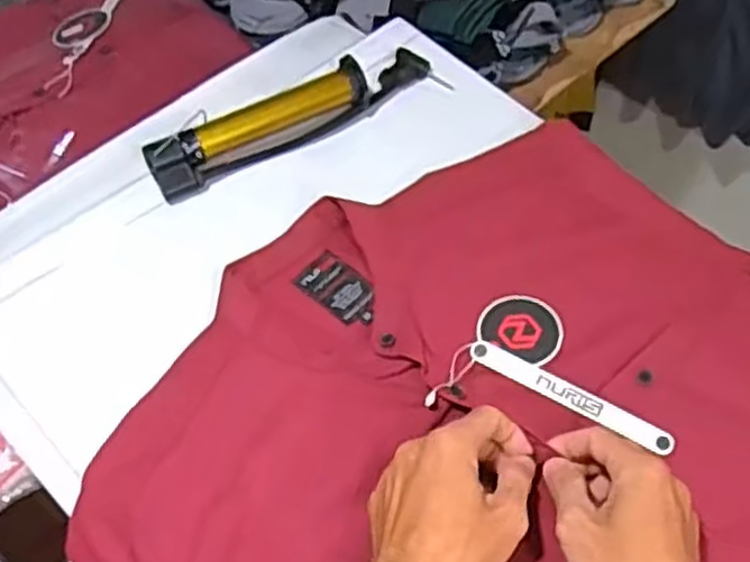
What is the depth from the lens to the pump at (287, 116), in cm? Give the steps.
Edges: (152, 178), (422, 57)
Real span across the line of sight ≈ 24.0 cm
Span in the image = √((422 − 152)² + (178 − 57)²) = 296 px
Focal length ≈ 800 px
Depth = focal length × real span ÷ span in the image = 800 × 24.0 ÷ 296 = 64.9 cm
